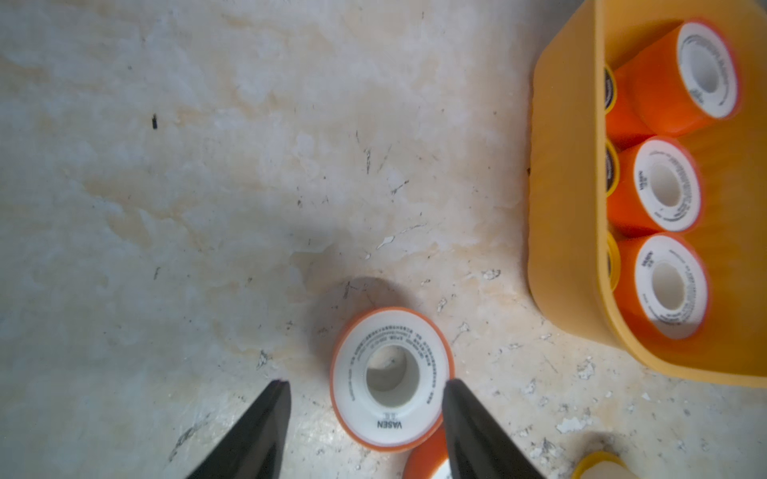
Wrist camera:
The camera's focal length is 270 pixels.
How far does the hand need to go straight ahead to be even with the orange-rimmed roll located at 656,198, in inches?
5.3 in in the pointing direction.
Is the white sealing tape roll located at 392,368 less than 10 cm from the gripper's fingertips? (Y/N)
Y
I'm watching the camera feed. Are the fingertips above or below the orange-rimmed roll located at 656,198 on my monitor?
The fingertips appear below the orange-rimmed roll located at 656,198 in the photo.
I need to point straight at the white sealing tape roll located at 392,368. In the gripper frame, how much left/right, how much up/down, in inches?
To line the gripper up with the white sealing tape roll located at 392,368 in its own frame, it should move 0.5 in to the right and 2.3 in down.
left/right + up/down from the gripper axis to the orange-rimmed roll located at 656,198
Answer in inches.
The sideways and vertical offset from the gripper's axis to the orange-rimmed roll located at 656,198 is 8.6 in to the right and 0.9 in up.
